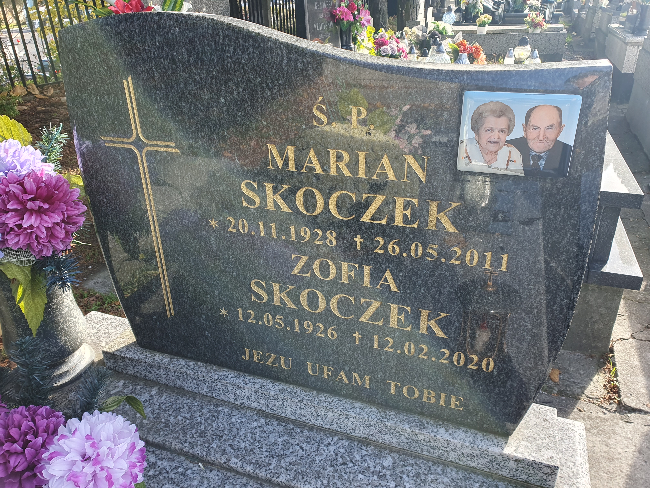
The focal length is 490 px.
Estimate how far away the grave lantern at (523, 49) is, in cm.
415.0
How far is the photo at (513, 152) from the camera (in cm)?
67.5
